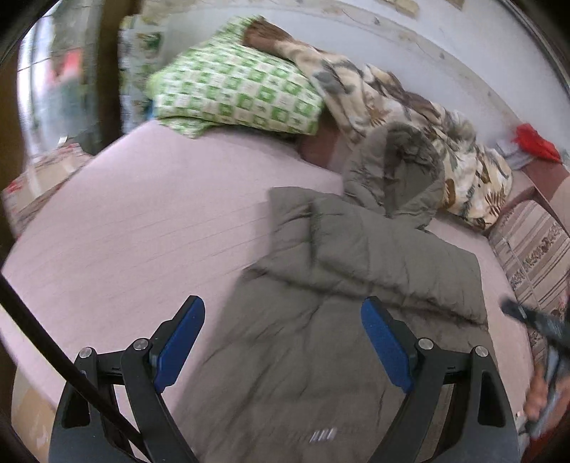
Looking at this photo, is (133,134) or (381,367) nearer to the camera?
(381,367)

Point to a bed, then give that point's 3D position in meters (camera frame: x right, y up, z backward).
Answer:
(142, 228), at (-0.232, 0.018, -0.307)

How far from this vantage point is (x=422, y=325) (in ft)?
0.90

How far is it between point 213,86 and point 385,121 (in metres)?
0.50

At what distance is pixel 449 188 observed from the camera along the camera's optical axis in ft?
1.80

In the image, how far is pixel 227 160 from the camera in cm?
49.1

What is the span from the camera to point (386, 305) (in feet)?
0.94

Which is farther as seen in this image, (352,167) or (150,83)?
(150,83)

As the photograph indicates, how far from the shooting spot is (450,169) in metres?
0.54

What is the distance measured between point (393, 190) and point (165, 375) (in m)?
0.57

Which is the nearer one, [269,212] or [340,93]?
[269,212]

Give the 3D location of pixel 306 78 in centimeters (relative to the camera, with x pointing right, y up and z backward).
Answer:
(5.9, 41.1, -45.0)

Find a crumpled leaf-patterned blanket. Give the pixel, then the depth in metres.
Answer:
(409, 118), 0.535 metres

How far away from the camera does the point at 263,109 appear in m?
0.47

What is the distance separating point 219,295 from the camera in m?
0.27

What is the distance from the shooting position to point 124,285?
237 millimetres

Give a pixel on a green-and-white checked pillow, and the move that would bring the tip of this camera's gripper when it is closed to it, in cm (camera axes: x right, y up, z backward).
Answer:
(234, 95), offset (-12.3, 39.5, -32.9)

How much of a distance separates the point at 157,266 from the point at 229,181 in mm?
241

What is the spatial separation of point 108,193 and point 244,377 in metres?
0.42

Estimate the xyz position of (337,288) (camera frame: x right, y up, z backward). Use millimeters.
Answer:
(69, -63, -271)
